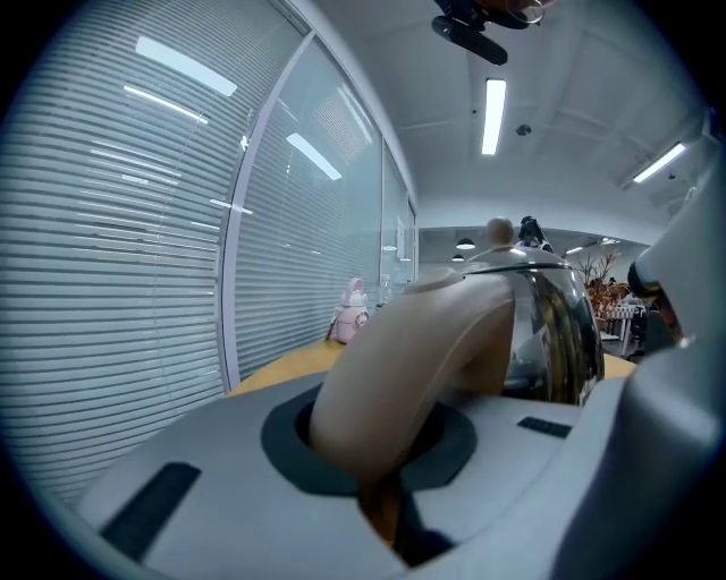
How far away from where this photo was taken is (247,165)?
1.234 ft

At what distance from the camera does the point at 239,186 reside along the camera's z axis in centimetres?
37.2

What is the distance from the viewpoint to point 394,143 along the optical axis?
164.5 centimetres

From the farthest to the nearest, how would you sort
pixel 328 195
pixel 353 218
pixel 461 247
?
pixel 461 247
pixel 353 218
pixel 328 195

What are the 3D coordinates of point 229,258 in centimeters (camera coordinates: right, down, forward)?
(-35.1, -7.6, 38.0)

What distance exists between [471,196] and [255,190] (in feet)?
12.225

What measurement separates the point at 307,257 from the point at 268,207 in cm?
24.1

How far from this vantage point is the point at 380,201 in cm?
133.2

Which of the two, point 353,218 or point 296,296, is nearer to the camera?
point 296,296

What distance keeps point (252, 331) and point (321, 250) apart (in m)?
0.425

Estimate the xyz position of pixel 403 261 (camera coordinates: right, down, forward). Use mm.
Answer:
(506, -340, 2129)

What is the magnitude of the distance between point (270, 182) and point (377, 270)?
3.170 ft

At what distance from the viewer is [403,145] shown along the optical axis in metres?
2.080

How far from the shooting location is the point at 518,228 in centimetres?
246.7

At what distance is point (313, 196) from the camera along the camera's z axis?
2.133ft

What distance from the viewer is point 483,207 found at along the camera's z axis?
2719mm

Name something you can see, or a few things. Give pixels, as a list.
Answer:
- handle (421, 364)

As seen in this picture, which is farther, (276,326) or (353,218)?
(353,218)
